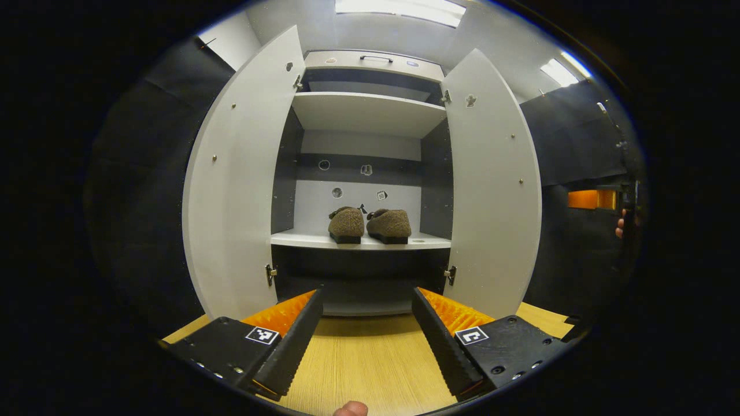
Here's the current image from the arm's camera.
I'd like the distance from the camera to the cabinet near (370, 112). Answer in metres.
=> 0.541 metres
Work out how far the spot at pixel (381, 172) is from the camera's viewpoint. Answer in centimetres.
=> 73.0 centimetres
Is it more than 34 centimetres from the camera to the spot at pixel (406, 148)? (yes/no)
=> yes
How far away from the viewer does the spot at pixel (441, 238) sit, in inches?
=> 20.7 inches
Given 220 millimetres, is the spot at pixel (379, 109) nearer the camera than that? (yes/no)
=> no
